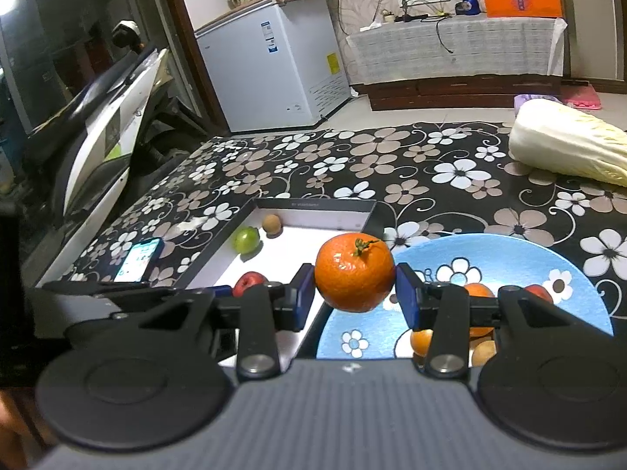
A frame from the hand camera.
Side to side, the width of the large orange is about 34 millimetres.
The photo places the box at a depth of 356 millimetres.
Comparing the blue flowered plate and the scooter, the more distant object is the scooter.
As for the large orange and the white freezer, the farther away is the white freezer.
